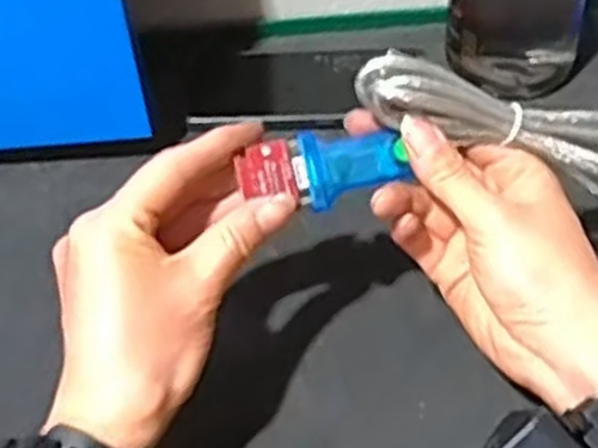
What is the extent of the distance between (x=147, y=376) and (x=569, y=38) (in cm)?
39.8

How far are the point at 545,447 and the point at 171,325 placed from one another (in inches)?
5.88

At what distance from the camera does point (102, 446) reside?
13.46 inches

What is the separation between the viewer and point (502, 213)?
376 mm

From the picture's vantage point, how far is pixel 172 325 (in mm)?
358

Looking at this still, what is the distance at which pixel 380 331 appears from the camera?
1.542 ft

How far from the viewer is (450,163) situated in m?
0.39

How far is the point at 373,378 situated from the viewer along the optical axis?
1.480ft

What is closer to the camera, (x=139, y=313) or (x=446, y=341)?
(x=139, y=313)

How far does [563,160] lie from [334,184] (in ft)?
0.34

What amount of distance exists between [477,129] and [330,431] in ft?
0.52

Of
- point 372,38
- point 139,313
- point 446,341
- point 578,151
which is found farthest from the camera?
point 372,38

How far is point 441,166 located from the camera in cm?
38.5

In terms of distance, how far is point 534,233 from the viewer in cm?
37.1

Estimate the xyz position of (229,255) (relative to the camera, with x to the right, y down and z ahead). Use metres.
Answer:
(-0.028, 0.013, 0.377)

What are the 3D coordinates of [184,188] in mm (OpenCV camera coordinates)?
(-47, -15, 382)

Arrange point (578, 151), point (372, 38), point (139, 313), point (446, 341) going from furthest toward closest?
point (372, 38) > point (446, 341) > point (578, 151) > point (139, 313)

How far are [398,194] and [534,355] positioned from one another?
89mm

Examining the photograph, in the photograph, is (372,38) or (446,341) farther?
(372,38)

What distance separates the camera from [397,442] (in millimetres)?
422

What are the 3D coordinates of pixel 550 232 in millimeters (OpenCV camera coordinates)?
(104, 3, 371)

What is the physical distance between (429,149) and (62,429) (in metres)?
0.18
